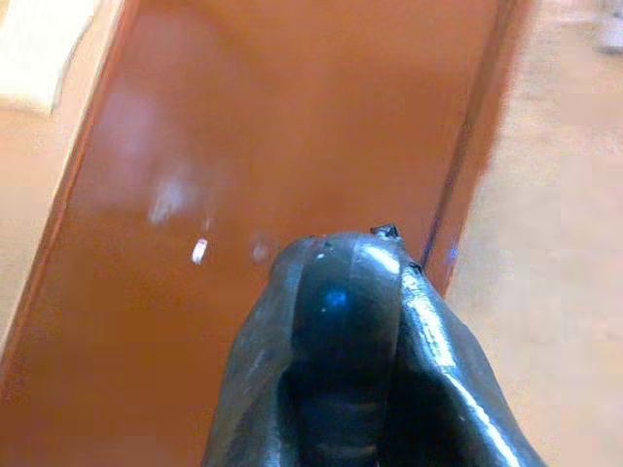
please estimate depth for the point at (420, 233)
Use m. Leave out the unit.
0.652
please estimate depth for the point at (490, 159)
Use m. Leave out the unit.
0.691
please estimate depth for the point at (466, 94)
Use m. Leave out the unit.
0.671
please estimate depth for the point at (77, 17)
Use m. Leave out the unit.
0.996
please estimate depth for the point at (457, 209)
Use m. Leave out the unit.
0.649
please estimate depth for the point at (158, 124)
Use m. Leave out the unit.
0.885
